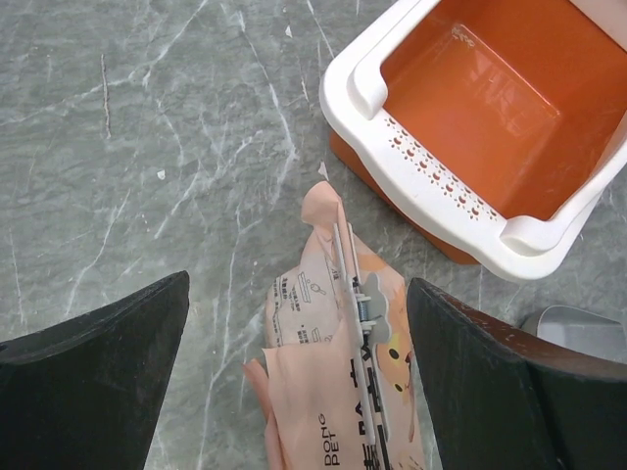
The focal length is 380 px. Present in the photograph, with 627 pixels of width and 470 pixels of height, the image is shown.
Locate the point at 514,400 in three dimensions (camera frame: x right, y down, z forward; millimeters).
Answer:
(37, 30, 69)

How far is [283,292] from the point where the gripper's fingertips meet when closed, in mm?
163

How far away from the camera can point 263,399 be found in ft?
0.983

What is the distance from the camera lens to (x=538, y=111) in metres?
0.554

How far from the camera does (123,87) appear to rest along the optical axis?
16.37 inches

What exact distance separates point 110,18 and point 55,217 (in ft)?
0.802

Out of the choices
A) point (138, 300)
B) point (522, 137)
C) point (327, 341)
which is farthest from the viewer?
point (522, 137)

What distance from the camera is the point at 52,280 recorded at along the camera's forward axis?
0.348 metres

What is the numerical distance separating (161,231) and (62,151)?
0.128 metres

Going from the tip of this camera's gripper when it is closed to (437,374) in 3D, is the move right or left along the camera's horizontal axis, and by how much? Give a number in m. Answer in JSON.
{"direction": "right", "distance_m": 0.042}

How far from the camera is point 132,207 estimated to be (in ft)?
1.257

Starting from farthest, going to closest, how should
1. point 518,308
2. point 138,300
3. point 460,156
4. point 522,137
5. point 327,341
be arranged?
1. point 522,137
2. point 460,156
3. point 518,308
4. point 327,341
5. point 138,300

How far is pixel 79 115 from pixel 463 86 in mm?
479

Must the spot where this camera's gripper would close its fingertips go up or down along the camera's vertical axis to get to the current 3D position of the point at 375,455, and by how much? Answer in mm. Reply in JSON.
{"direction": "down", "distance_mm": 109}

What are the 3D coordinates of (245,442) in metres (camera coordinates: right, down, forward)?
(-0.061, 0.188, 0.349)

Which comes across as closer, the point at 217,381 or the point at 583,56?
the point at 217,381

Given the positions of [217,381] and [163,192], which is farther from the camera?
[163,192]

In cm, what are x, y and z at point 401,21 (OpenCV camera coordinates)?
(8.6, -20.8, 36.6)

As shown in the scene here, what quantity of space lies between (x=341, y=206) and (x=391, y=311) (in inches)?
3.66

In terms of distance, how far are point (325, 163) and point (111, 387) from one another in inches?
15.11

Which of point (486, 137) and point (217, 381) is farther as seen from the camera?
point (486, 137)

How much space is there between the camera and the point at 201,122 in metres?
0.426

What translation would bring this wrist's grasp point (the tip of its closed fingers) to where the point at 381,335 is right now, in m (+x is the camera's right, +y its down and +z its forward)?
(0.048, 0.041, 0.081)

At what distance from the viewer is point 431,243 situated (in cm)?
45.4

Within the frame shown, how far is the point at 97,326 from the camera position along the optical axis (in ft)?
0.296

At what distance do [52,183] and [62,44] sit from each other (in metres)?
0.164

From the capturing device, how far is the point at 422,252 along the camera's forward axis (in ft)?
1.471
